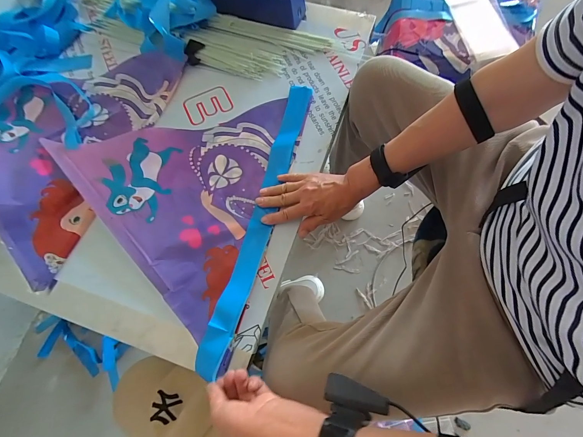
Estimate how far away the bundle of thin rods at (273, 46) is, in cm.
62.6
